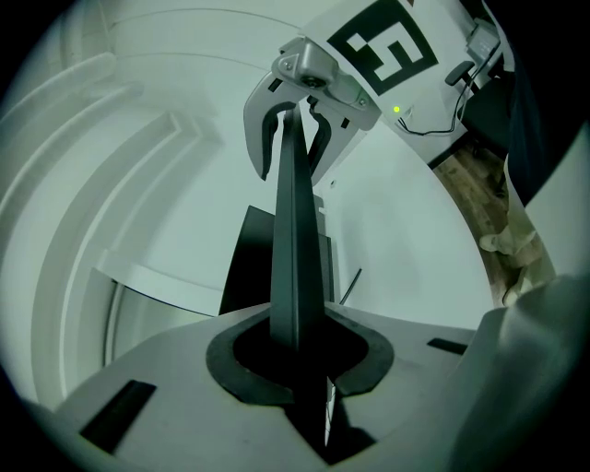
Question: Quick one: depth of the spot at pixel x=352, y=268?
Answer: around 586 mm

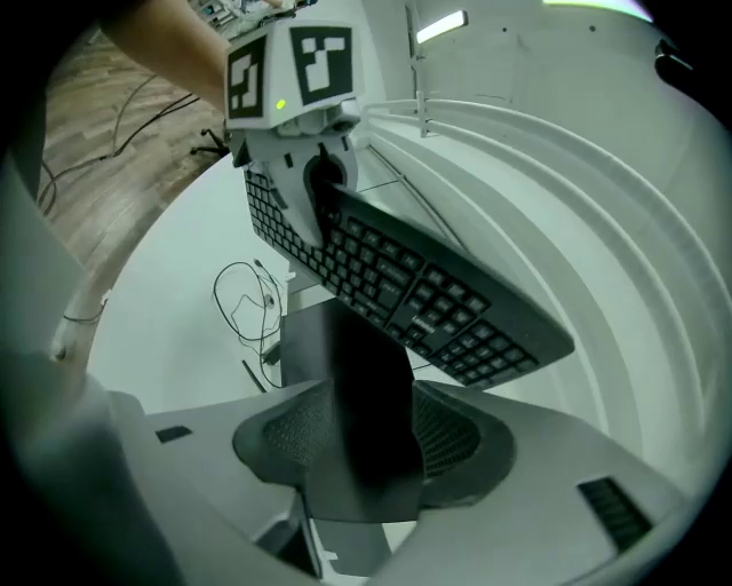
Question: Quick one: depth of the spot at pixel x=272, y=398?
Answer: around 73 mm

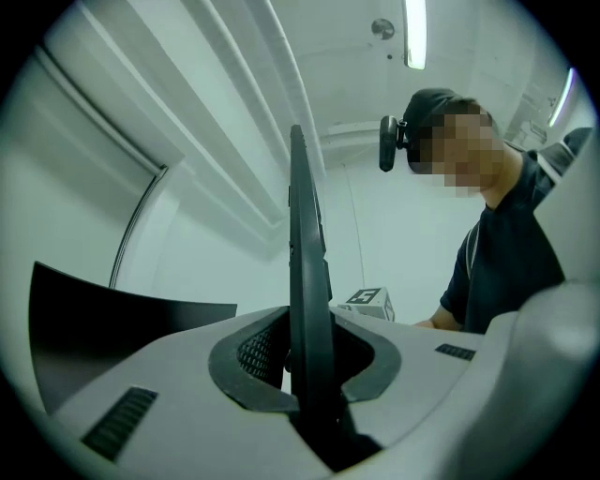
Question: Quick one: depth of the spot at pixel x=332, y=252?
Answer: around 1275 mm

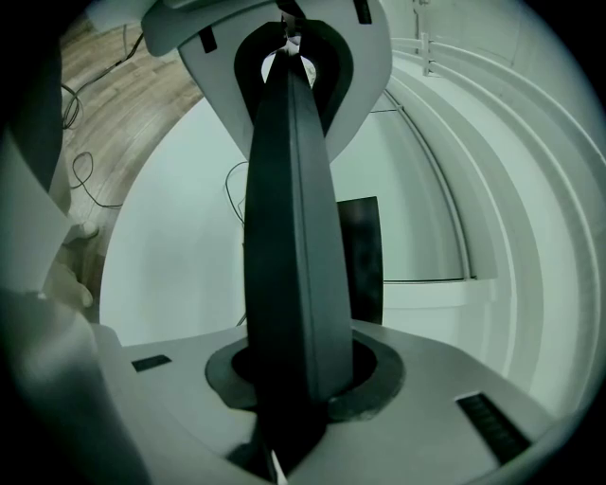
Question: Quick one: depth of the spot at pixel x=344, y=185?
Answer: around 1001 mm

